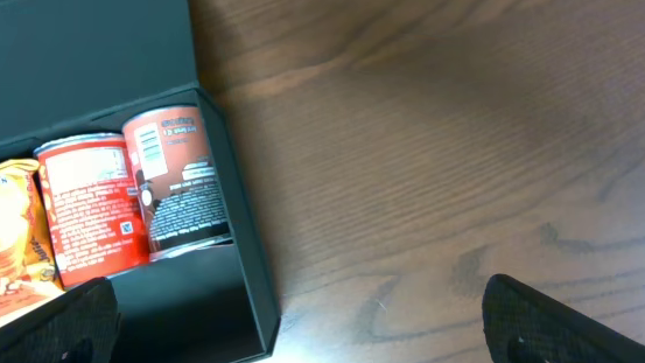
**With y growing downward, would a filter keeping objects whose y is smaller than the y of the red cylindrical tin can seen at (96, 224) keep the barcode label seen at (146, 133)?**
yes

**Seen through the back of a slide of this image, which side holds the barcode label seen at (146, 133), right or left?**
right

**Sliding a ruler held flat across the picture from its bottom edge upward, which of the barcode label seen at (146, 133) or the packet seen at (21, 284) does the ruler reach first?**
the packet

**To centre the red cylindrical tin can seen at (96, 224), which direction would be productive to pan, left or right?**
left

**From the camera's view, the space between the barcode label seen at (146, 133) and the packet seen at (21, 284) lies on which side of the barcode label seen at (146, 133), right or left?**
left

